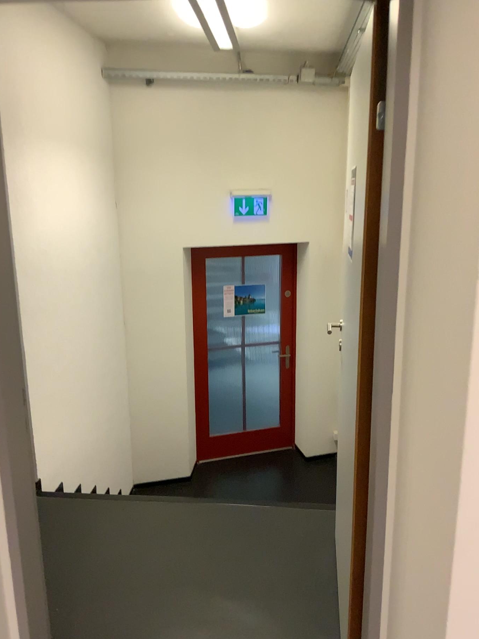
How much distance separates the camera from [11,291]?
1.38 m

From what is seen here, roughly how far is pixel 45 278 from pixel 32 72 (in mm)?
1045

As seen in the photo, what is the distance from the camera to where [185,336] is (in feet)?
15.7

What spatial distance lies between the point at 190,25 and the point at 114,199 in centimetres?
138

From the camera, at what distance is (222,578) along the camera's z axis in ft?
7.59

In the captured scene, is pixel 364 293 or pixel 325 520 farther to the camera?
pixel 325 520

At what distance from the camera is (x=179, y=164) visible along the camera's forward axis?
14.5 feet

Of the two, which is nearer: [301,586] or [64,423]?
[301,586]

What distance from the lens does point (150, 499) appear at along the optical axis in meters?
2.89

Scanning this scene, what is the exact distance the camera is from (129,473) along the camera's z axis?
4798 mm

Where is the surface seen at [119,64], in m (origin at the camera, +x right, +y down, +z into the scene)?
(-0.89, -1.89, 4.11)

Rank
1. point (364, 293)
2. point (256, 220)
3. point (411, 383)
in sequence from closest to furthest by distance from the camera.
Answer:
point (411, 383) < point (364, 293) < point (256, 220)

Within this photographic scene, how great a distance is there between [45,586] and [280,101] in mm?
3808

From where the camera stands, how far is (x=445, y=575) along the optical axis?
0.92m

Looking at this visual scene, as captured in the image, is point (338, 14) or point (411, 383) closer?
point (411, 383)

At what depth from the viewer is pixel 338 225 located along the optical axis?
4.92m

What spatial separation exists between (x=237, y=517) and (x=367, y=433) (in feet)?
4.60

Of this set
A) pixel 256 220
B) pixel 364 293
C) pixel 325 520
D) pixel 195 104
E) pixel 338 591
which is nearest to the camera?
pixel 364 293

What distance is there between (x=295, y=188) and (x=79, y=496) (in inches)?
120

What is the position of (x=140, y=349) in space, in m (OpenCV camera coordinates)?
(-0.83, 0.25, 4.67)

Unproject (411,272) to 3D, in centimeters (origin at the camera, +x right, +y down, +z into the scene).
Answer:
(35, -10, 115)

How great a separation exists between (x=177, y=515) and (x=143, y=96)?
3.06 m

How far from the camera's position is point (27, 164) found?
9.21 feet
